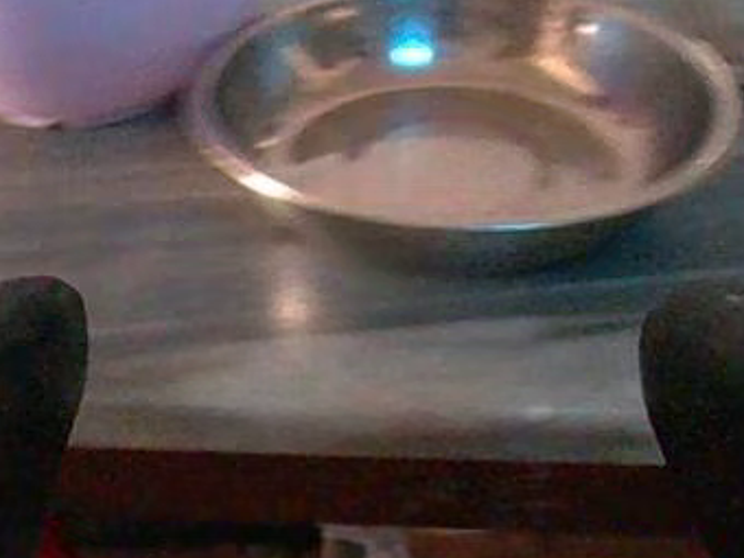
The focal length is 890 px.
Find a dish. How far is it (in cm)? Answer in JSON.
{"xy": [467, 123], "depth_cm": 27.2}
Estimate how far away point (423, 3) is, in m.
0.286
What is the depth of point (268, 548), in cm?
92.7
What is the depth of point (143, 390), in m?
0.196
